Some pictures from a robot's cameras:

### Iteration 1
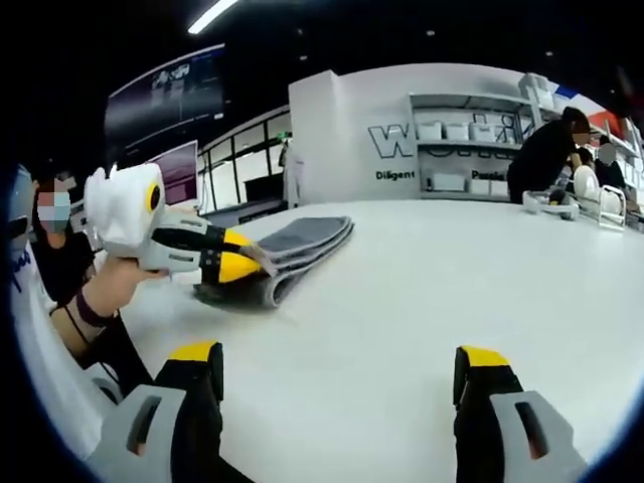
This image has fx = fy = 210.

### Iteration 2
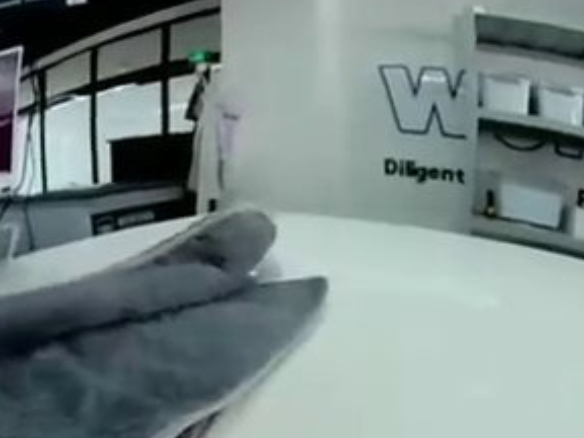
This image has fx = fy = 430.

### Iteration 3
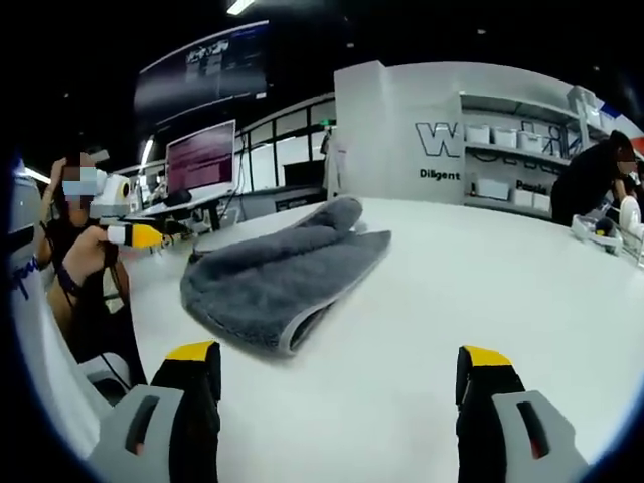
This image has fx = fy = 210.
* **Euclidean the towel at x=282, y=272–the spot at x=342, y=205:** 18.9 centimeters
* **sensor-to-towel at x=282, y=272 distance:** 29.2 centimeters
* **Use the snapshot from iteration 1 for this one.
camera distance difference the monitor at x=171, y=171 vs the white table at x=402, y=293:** 35.7 centimeters
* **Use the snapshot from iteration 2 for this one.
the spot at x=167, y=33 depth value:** 390.5 centimeters
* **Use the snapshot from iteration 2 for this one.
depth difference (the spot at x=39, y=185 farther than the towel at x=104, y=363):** 460.2 centimeters
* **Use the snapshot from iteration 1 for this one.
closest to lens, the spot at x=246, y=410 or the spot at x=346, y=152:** The spot at x=246, y=410
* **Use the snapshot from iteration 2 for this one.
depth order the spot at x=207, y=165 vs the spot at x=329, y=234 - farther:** The spot at x=207, y=165
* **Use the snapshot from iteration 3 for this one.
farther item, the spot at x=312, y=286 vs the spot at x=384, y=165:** The spot at x=384, y=165
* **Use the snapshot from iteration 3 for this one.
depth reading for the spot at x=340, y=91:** 240.1 centimeters
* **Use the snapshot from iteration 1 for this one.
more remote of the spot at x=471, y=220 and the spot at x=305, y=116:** The spot at x=305, y=116
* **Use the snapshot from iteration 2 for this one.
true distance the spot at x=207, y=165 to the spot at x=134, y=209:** 55.6 centimeters
